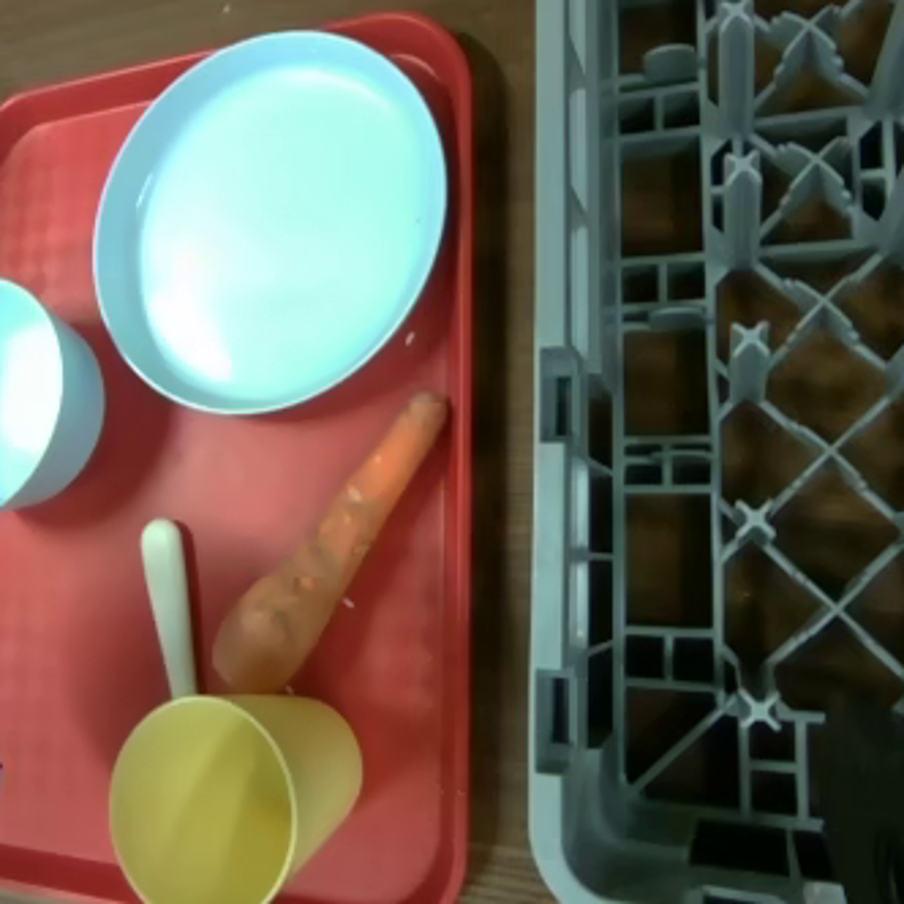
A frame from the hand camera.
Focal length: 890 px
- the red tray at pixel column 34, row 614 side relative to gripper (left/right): Left.
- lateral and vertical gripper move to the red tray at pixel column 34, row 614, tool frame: Left by 184 mm / down by 205 mm.
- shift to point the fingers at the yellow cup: Left by 63 mm / down by 197 mm.
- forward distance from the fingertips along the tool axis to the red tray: 287 mm.
